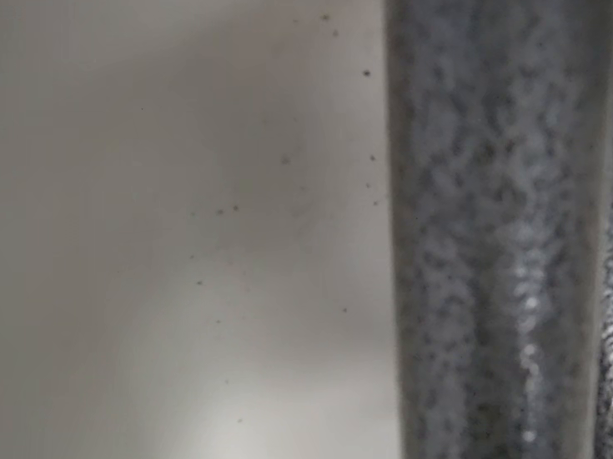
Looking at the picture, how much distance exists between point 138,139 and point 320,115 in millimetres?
41

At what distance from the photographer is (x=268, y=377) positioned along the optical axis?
14.1cm

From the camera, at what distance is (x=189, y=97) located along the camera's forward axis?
0.13 metres

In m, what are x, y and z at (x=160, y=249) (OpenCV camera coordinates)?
(-0.031, 0.005, 0.143)

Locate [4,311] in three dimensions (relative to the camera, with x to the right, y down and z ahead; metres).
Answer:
(-0.068, 0.020, 0.157)

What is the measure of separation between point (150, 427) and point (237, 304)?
40 millimetres

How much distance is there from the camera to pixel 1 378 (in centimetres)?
16.1

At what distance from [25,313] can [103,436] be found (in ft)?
0.11

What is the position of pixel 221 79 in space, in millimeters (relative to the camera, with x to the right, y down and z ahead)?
(-16, -29, 132)

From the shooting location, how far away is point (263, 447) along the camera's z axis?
14.5 cm

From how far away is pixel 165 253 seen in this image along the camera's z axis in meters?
0.14

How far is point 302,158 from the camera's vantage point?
0.423 ft

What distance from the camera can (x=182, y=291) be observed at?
143mm

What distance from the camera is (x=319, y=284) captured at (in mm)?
133

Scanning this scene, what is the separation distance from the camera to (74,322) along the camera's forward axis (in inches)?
6.01
